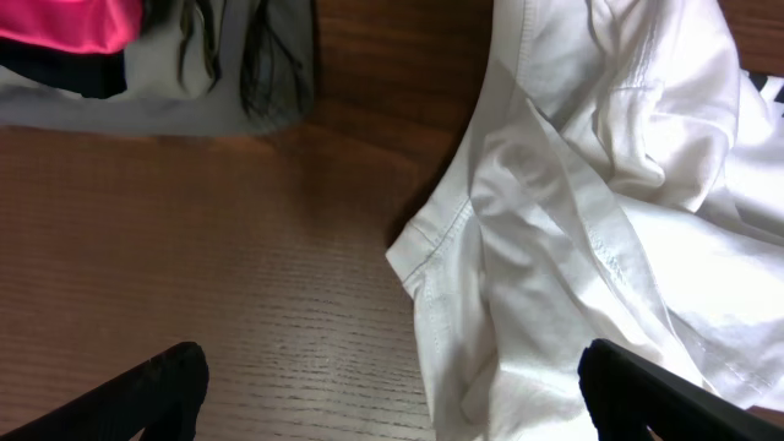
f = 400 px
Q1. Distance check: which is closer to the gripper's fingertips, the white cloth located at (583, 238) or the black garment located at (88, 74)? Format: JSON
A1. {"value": "white cloth"}

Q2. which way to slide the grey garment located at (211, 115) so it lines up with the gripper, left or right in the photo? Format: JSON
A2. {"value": "right"}

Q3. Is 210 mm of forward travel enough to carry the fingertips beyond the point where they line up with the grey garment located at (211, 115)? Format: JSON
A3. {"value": true}

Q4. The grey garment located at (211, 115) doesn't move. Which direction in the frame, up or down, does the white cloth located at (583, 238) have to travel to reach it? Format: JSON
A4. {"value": "up"}

